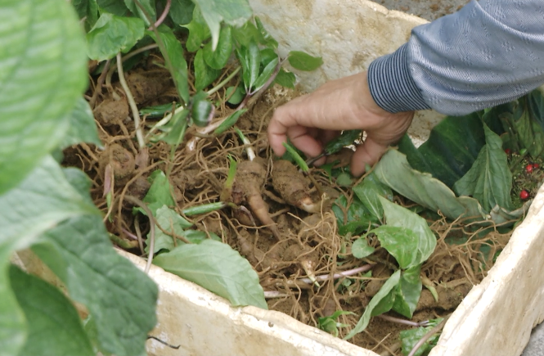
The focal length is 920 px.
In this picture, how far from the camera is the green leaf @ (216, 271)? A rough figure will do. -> About 31 inches
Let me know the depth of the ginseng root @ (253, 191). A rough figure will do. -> About 35 inches
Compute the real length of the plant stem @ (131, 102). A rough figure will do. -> About 4 inches
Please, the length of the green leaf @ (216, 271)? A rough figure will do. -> About 4 inches
